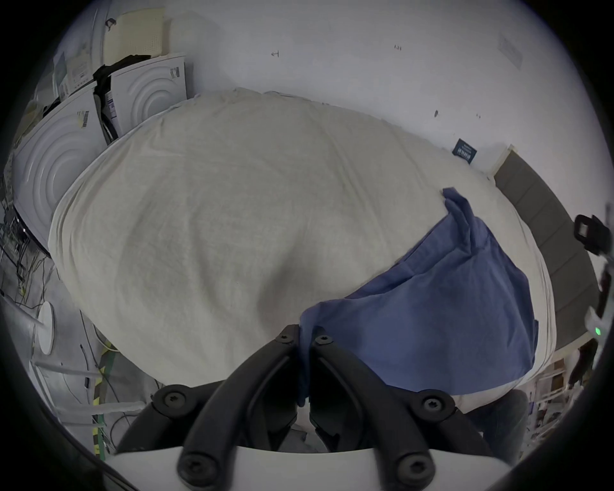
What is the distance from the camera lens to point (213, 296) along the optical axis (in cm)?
17.4

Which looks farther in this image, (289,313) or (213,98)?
(213,98)

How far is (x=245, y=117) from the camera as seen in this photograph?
450mm

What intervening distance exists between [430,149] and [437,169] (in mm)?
274

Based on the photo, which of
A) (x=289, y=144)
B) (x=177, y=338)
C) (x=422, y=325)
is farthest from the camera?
(x=289, y=144)

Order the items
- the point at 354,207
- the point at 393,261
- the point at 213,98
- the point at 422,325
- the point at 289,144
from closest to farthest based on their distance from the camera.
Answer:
the point at 422,325 → the point at 393,261 → the point at 354,207 → the point at 289,144 → the point at 213,98

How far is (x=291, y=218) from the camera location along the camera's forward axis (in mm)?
249

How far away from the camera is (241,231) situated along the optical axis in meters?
0.22

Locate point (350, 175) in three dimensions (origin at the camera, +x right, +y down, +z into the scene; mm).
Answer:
(84, -137, 330)

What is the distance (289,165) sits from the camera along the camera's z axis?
31.8cm

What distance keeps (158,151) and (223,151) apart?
198 millimetres

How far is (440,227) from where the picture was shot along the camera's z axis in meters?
0.29

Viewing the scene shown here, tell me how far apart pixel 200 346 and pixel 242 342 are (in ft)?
0.15

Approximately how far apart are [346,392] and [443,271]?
10.85 inches

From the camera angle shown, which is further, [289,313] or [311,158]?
[311,158]

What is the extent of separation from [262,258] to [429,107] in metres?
1.19

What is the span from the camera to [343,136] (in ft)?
1.48

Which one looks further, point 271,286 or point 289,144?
point 289,144

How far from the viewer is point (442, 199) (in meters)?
0.37

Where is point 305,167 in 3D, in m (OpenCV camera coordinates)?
(-0.004, -0.149, 0.321)

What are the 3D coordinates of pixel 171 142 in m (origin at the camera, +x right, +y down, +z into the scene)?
(-0.354, -0.273, 0.336)

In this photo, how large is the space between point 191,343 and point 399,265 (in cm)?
26.6

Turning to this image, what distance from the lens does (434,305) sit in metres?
0.20
